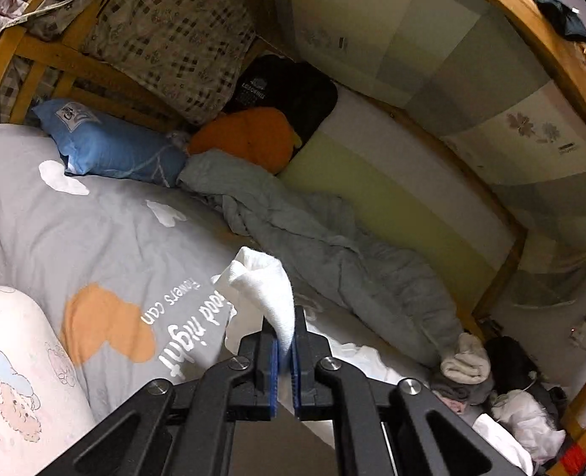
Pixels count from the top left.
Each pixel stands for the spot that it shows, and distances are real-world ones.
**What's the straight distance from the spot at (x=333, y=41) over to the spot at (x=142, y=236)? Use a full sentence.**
Taking depth into account, the spot at (x=333, y=41) and the spot at (x=142, y=236) are 965 mm apart.

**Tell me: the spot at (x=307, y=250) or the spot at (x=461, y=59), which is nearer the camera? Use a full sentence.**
Between the spot at (x=307, y=250) and the spot at (x=461, y=59), the one more in the foreground is the spot at (x=461, y=59).

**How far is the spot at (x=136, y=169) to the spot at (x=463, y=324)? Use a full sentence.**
A straight line from the spot at (x=136, y=169) to the spot at (x=463, y=324) would be 1554 mm long.

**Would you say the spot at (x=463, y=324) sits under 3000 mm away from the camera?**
yes

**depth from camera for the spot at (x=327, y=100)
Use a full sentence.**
The spot at (x=327, y=100) lies at roughly 1214 mm from the camera.

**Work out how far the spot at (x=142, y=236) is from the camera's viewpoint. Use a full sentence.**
Measured from the camera, the spot at (x=142, y=236) is 410 mm away.

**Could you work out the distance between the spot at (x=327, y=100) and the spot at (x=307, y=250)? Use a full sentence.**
The spot at (x=307, y=250) lies at a distance from the spot at (x=327, y=100) of about 841 mm.

